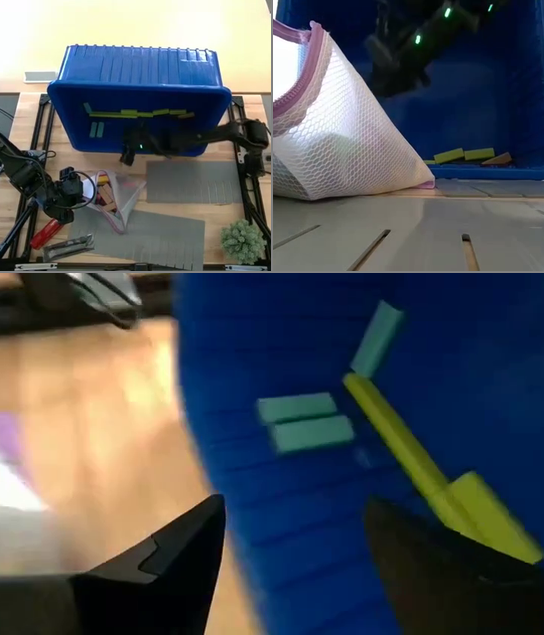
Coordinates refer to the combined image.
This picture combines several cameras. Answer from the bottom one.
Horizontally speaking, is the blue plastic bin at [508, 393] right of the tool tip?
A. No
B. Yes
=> B.
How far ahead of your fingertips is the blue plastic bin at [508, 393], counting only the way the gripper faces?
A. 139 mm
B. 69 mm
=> A.
